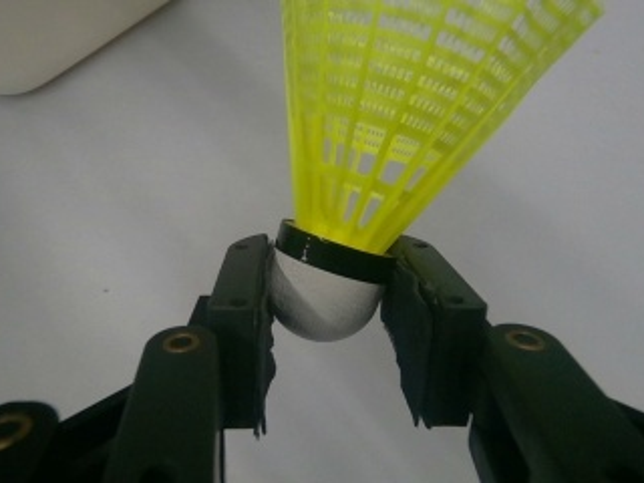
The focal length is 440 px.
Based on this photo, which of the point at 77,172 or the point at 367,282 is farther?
the point at 77,172

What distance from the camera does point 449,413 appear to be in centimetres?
7.7

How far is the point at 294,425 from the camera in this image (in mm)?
176

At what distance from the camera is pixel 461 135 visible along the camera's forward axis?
0.076m

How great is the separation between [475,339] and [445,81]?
4.2 cm

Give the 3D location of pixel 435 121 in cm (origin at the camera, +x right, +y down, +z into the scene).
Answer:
(1.9, -2.0, 7.4)

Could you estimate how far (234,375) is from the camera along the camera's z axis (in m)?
0.070

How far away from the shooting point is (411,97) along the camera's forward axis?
2.87 inches

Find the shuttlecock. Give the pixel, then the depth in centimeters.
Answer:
[409, 111], 7.4 centimeters

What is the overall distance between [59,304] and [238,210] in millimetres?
92

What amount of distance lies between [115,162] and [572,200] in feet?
0.715

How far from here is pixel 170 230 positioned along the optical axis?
0.658 ft

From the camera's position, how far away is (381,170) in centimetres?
7.6

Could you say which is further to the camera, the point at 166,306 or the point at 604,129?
the point at 604,129

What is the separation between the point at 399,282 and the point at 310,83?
0.042 m

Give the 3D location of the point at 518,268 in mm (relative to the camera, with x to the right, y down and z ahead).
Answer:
(85, 12, 197)

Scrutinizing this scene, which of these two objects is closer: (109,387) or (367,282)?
(367,282)

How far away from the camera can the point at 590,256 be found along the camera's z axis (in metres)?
0.199
